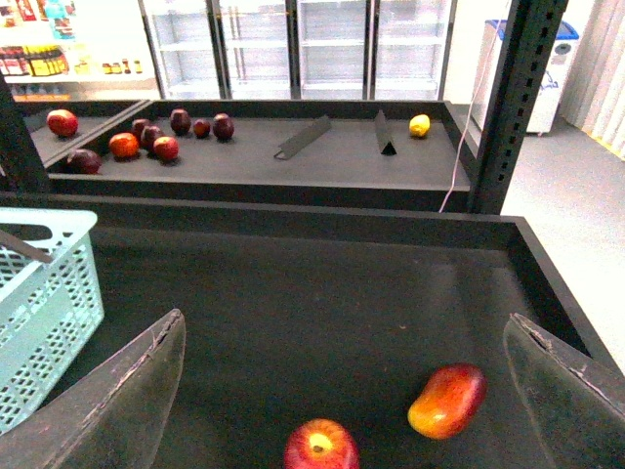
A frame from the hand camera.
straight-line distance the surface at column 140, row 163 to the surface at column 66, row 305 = 77.9 cm
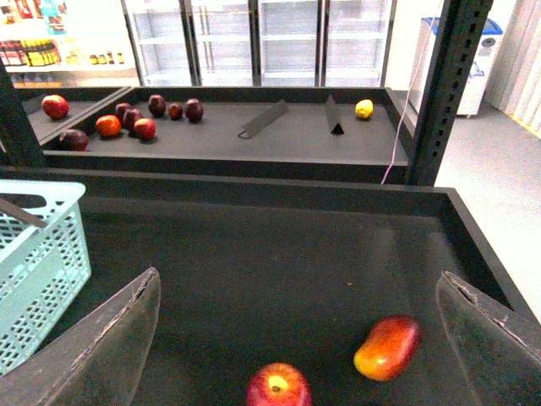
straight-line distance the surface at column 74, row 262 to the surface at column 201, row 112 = 89.9 cm
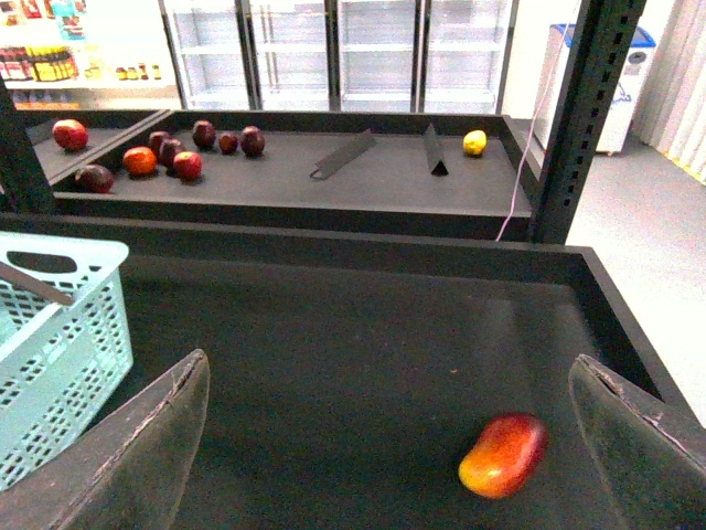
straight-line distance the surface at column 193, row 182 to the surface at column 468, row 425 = 96.3 cm
